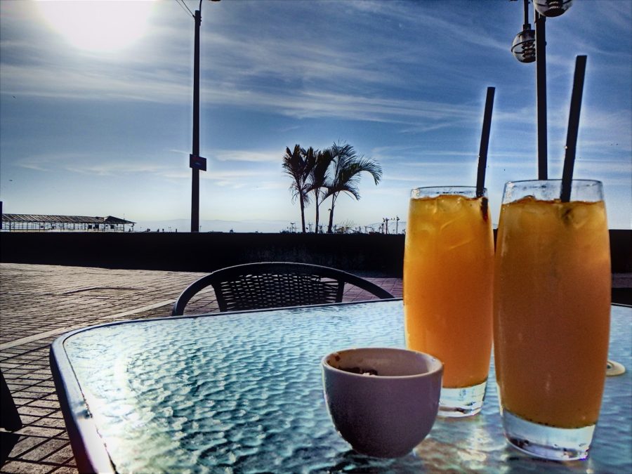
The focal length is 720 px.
distance from camera to the black drinking straw at pixel (572, 128)?
Answer: approx. 16.9 inches
What is the true 3D distance from the glass of iced tea at pixel (553, 314) to the black drinking straw at pixel (572, 128)?
Answer: approx. 4.7 inches
How far does the spot at (557, 263) lie from the point of view of this shot?
Answer: approx. 15.2 inches
Guess how far the rim of cup at pixel (429, 358) is from the lens.
Answer: approx. 16.0 inches
